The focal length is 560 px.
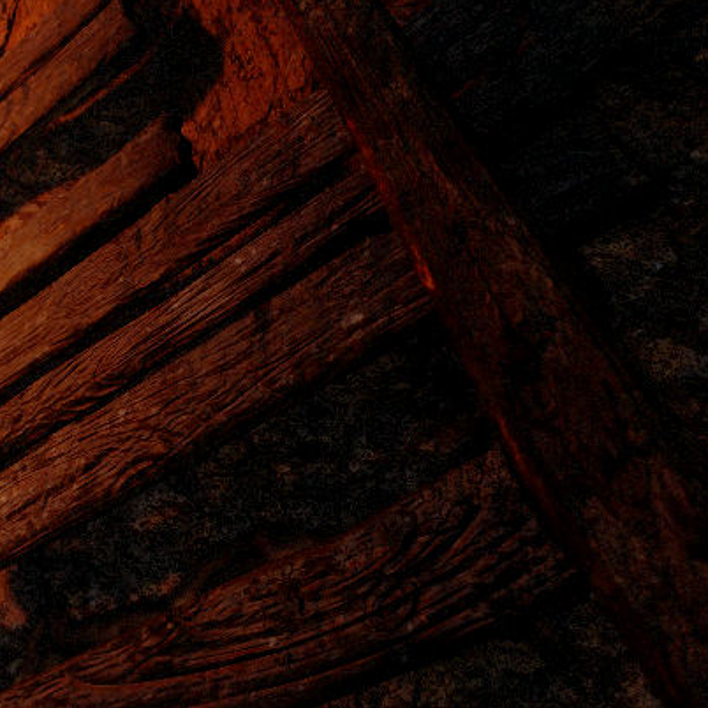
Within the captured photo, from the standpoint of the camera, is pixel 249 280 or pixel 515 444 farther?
pixel 249 280

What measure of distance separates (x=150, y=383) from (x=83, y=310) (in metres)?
0.37

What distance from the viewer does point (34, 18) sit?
92.9 inches

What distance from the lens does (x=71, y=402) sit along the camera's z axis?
4.79 feet

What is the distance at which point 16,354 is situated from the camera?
5.26ft

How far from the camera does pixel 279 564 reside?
107 cm

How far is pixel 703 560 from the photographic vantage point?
23.9 inches

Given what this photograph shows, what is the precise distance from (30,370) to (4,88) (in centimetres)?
132

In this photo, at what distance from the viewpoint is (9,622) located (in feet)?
5.70

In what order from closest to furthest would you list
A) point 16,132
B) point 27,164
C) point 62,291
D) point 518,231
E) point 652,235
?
1. point 518,231
2. point 652,235
3. point 62,291
4. point 16,132
5. point 27,164

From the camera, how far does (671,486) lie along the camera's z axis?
0.65m

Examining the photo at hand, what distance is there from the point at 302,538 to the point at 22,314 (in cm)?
108

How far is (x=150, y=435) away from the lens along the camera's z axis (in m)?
1.31

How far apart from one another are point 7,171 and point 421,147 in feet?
6.78

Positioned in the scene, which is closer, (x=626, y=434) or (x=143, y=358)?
(x=626, y=434)

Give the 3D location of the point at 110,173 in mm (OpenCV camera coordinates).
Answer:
(-745, -550, 1664)

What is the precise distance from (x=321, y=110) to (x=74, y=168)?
1282mm

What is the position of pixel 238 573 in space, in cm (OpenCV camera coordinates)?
(-34, 64, 164)

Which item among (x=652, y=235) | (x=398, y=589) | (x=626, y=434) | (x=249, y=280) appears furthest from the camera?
(x=652, y=235)

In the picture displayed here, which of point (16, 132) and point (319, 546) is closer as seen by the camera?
point (319, 546)

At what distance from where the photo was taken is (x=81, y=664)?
1167 millimetres

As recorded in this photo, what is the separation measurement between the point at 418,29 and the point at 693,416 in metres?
1.11

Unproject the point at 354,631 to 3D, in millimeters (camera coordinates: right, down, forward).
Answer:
(-1, 475, 974)
